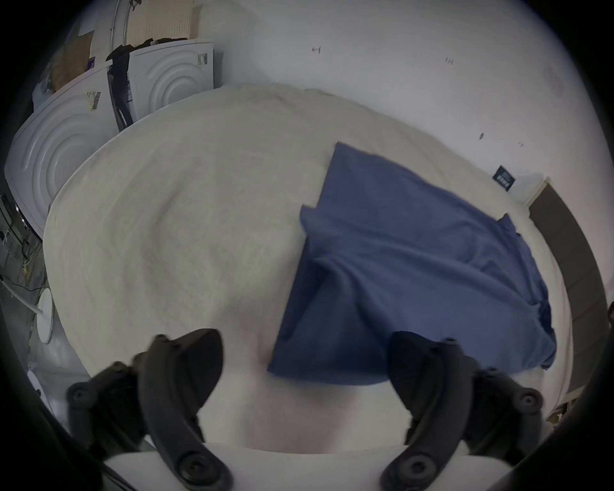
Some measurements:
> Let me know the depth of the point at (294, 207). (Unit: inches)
It's roughly 7.7in from the lens.
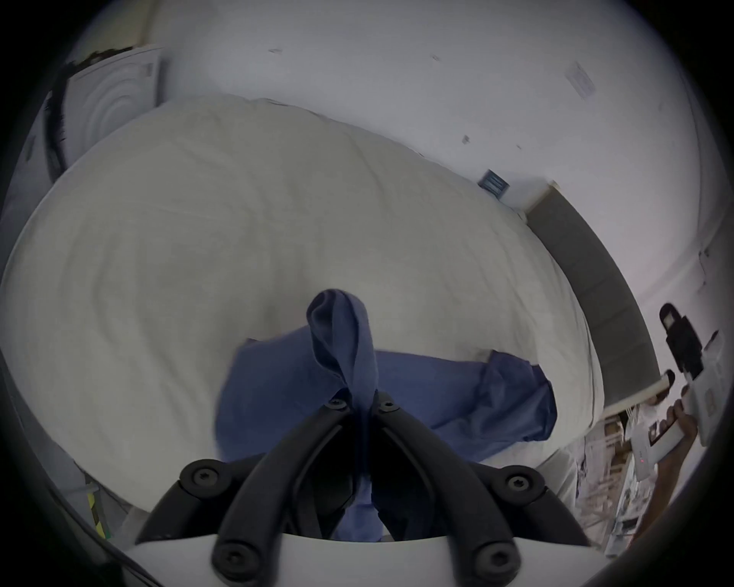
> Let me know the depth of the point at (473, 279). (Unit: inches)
It's roughly 16.7in from the lens.
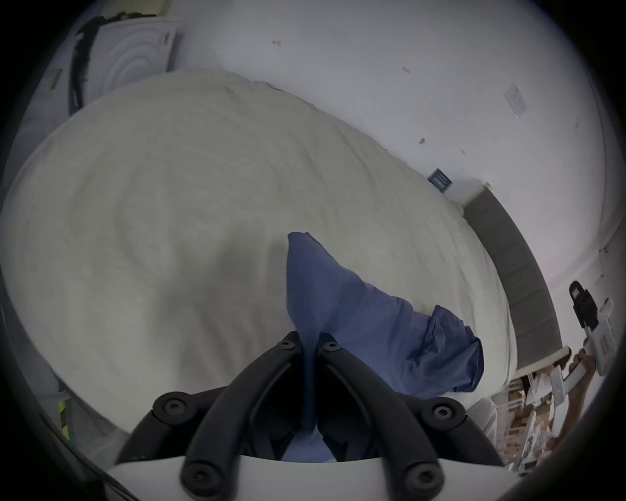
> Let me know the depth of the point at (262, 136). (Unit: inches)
It's roughly 13.6in from the lens.
